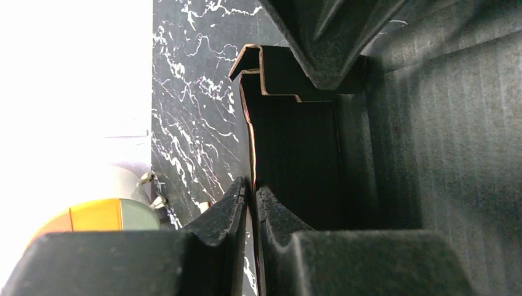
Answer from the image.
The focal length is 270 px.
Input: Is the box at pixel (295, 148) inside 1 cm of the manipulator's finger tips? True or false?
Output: False.
